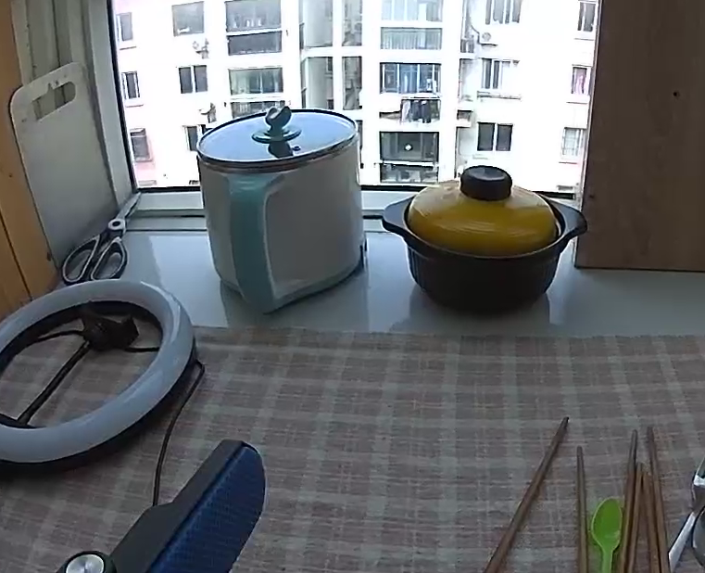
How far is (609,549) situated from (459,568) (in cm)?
9.6

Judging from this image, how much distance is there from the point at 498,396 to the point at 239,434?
21.1 cm

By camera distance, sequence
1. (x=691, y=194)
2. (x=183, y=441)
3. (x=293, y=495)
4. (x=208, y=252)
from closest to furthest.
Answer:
(x=293, y=495) < (x=183, y=441) < (x=691, y=194) < (x=208, y=252)

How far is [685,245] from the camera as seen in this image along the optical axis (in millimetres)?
568

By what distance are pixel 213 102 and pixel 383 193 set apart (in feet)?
0.84

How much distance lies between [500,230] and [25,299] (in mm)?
528

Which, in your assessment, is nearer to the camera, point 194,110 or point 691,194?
point 691,194

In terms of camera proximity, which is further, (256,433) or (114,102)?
(114,102)

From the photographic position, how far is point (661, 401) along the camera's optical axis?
0.42 m

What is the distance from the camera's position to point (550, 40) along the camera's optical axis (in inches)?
23.79

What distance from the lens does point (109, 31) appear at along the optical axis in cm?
66.1

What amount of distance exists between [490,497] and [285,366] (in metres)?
0.21

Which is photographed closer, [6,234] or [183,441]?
[183,441]

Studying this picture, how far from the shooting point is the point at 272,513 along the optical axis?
37.1cm

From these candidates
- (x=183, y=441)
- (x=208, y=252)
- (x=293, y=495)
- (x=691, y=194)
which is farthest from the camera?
(x=208, y=252)

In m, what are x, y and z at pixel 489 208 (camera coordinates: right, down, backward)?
(0.125, -0.073, -0.513)

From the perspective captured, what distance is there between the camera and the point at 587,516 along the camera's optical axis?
340 mm

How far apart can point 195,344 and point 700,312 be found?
20.01 inches

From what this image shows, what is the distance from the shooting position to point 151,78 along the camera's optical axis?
2.303 ft

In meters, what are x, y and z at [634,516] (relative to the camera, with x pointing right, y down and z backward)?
(0.181, 0.157, -0.326)

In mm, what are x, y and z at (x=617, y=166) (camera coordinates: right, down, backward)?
(274, -129, -544)

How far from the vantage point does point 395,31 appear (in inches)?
24.85

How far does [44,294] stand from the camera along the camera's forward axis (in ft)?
2.03
